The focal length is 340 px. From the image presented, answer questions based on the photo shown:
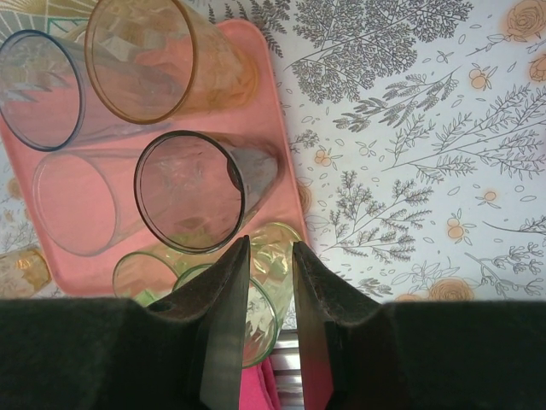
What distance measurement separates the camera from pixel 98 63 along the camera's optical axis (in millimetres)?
219

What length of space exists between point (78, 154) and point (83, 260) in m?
0.149

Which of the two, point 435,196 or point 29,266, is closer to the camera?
point 435,196

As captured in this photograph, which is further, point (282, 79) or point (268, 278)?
point (282, 79)

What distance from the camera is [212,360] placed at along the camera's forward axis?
65 mm

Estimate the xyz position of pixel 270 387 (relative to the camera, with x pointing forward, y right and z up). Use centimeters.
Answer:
(39.7, -0.4, -21.8)

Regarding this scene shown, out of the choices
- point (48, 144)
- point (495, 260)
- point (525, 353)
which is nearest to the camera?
point (525, 353)

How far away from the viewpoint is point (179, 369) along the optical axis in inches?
2.12

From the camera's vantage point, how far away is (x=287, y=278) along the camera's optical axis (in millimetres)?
268

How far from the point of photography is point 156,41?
0.222 metres

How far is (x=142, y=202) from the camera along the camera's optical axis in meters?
0.233

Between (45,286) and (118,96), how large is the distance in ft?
1.341

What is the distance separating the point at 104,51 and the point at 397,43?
23.1cm

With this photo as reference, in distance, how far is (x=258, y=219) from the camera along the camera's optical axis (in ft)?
1.177

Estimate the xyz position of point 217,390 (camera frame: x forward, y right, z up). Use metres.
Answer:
(0.076, -0.013, -0.042)

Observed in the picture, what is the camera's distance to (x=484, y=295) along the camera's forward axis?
1.025 feet

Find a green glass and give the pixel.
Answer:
(260,319)

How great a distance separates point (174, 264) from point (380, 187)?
0.669 feet
